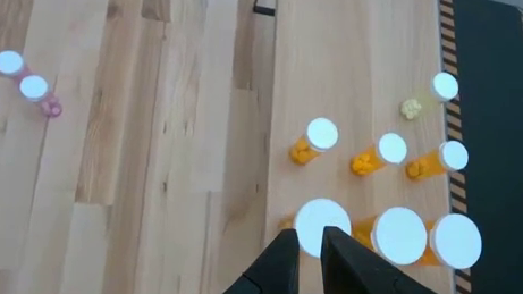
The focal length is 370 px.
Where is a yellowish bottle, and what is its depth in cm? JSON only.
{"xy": [444, 84], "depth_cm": 34.1}
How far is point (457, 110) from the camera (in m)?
1.654
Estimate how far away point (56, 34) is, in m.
0.471
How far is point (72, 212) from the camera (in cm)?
43.1
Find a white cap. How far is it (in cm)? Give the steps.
Location: (456, 243)
Endpoints: (456, 213), (456, 268)
Span in pixels = 268 - 213 = 55 px
Real span ≈ 4.5 cm
Distance = focal length · real span / span in pixels = 370 · 4.5 / 55 = 30.3 cm
